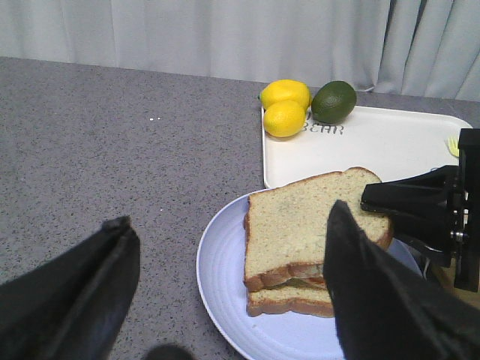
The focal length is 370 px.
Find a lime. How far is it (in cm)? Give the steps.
Pixel: (334, 101)
Opposite edges: (311, 102), (355, 102)
Apparent span = 355 - 311 = 44 px
Physical span ~ 7.2 cm
Distance from the camera = focal length * physical span / apparent span = 370 * 7.2 / 44 = 60.5 cm
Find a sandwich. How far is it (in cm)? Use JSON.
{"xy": [307, 226], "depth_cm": 35.2}
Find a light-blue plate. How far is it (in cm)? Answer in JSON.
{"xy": [226, 262], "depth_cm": 38.1}
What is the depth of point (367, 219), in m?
0.323
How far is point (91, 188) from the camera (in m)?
0.463
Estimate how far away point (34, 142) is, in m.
0.524
